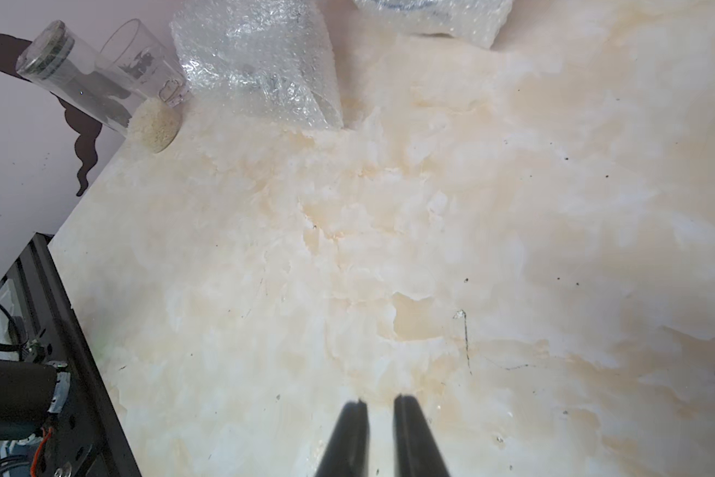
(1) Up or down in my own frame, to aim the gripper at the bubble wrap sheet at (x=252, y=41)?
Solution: up
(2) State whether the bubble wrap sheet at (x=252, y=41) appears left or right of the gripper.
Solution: left
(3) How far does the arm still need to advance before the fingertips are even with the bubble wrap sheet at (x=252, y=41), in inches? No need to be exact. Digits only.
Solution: 12
